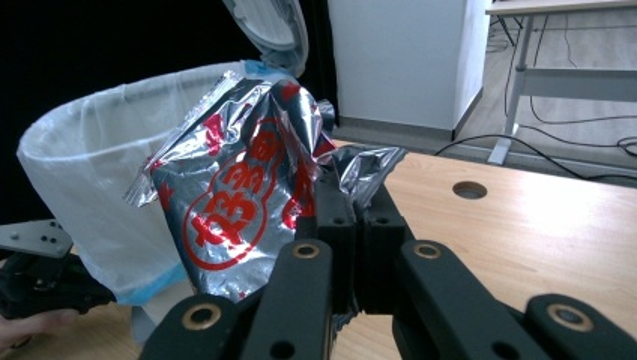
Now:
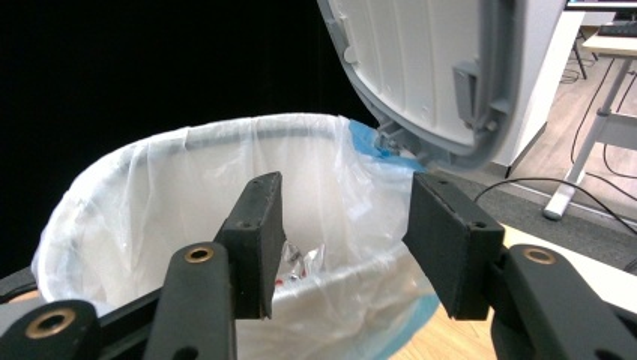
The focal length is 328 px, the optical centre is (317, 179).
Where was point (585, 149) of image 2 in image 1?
[512, 102]
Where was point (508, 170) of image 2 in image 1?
[453, 133]
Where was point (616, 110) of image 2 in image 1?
[533, 65]
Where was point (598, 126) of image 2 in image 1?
[519, 81]
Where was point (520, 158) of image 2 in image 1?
[462, 121]
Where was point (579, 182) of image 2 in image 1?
[514, 133]
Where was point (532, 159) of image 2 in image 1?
[474, 122]
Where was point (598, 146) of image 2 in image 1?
[525, 99]
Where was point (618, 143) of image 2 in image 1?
[538, 93]
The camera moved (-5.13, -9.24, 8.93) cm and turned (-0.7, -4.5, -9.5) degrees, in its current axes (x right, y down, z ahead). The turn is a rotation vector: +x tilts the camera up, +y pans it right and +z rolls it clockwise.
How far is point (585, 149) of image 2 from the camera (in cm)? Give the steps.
In image 1: (512, 102)
Lens distortion: small
Without the rotation = (512, 102) rotated by (0.7, 4.5, 9.5) degrees = (560, 131)
Parallax in x = 560 - 585 = -25 px
Pixels from centre = 560 - 317 = 243 px
Depth = (focal length × move right - pixels from centre × move ahead) / parallax = (328 × (-5.13) - 243 × 8.93) / (-25) = (-1682.64 - 2169.99) / (-25) = -3852.63 / (-25) = 154.1 cm
